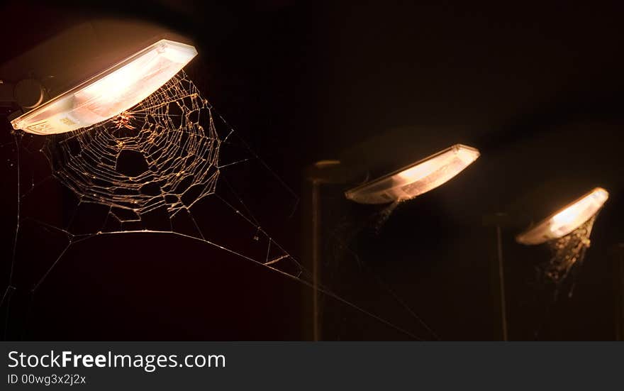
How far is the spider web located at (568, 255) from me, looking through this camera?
419.9 centimeters
